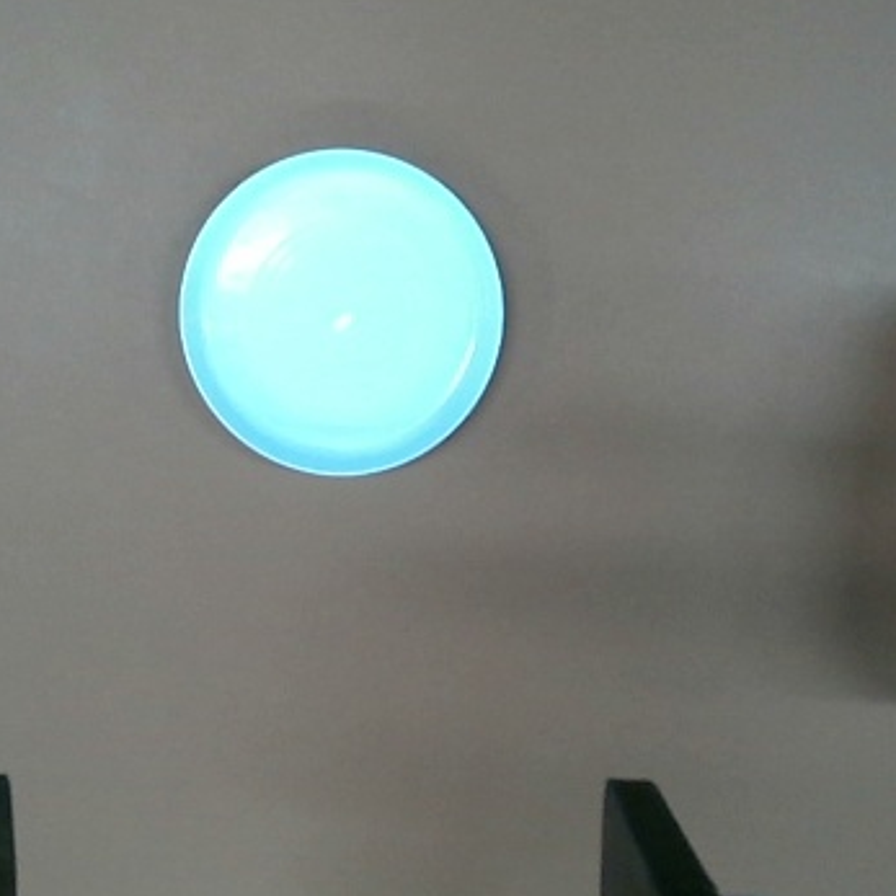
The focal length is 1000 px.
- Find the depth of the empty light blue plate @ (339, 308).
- approximately 587 mm
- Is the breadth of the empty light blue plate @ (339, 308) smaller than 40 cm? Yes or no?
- yes
